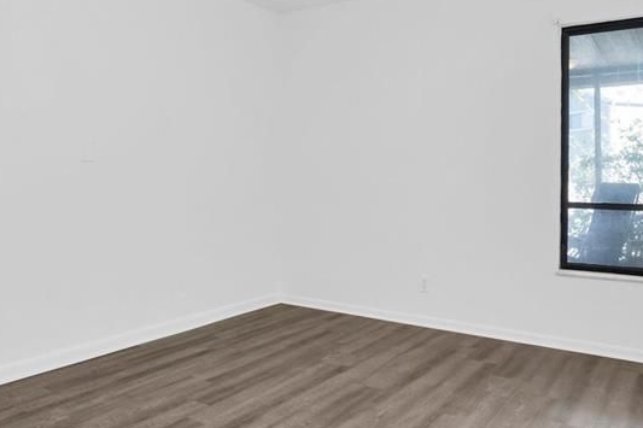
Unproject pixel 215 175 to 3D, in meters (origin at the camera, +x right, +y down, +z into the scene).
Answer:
(-0.91, -0.33, 5.02)

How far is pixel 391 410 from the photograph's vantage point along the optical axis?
127 inches

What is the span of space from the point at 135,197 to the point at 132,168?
21 cm

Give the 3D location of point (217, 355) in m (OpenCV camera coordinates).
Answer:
(-0.71, 0.94, 4.08)

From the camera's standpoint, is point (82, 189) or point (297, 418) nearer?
point (297, 418)

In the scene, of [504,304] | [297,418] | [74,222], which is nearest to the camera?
[297,418]

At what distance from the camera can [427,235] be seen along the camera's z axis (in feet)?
16.5

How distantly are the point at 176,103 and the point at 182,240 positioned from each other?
108 centimetres

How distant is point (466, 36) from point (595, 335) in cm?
235

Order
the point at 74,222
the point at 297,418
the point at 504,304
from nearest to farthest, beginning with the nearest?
the point at 297,418
the point at 74,222
the point at 504,304

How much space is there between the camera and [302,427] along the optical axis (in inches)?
117

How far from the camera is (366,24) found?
5230mm

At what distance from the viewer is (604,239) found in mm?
4396

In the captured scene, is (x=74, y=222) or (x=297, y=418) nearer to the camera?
(x=297, y=418)

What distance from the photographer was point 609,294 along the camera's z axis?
4.33m

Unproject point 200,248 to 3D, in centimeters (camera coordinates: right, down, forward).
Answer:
(-100, 28, 489)

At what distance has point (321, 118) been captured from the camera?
5531mm

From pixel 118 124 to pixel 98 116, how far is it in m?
0.19

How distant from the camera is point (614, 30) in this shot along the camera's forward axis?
4.28 m

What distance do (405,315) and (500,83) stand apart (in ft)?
6.52

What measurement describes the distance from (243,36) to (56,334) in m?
2.97

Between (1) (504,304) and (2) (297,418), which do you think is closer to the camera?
(2) (297,418)

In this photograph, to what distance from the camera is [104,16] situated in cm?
397
